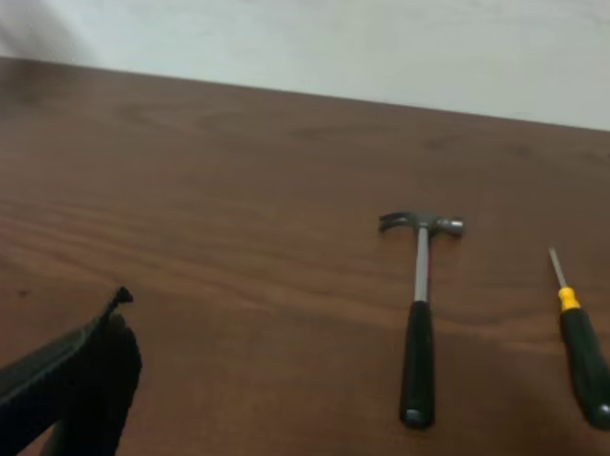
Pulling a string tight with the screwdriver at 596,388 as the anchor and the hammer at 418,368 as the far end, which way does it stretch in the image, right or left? left
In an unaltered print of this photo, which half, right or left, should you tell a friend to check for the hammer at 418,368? right
